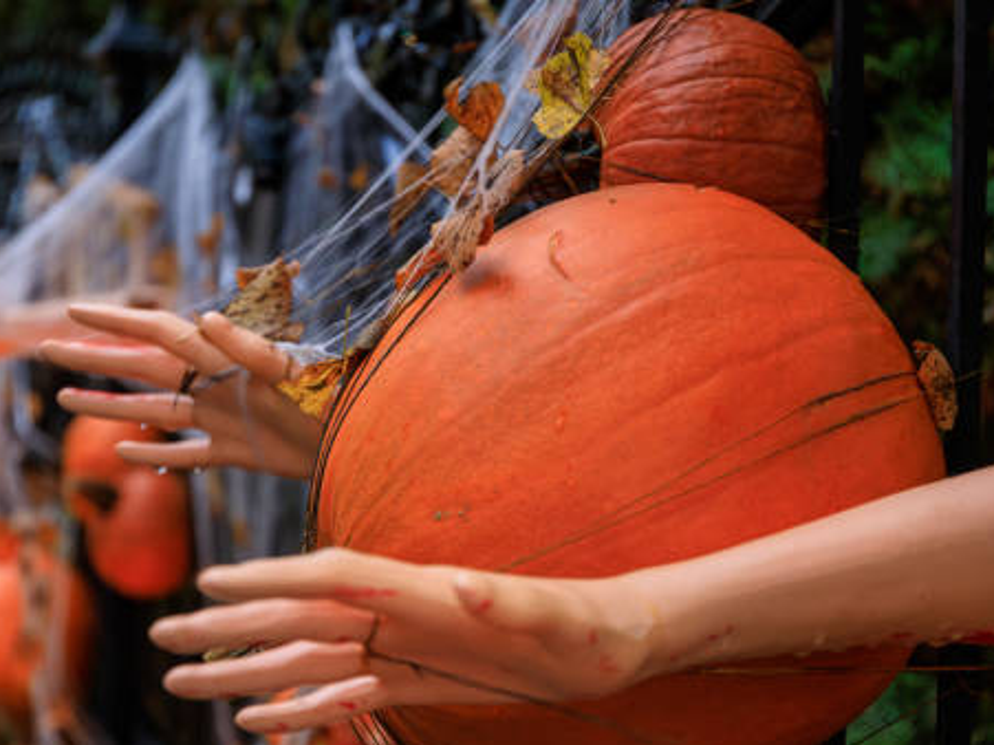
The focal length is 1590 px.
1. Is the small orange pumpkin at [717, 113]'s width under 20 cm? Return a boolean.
true
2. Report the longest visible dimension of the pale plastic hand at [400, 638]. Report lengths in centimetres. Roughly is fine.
16 cm
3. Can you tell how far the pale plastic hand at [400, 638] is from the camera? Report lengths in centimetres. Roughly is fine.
53 cm
